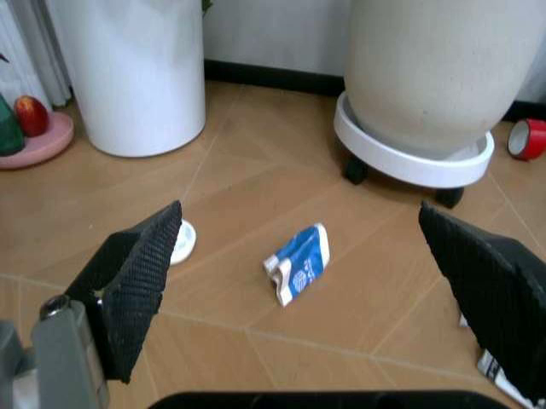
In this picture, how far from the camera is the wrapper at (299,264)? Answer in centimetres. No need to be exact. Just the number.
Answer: 48
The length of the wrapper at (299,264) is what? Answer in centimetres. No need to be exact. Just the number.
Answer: 12
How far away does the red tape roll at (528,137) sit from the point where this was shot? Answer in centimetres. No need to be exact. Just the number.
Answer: 78
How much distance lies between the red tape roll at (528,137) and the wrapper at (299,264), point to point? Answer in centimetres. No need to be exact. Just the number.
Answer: 80
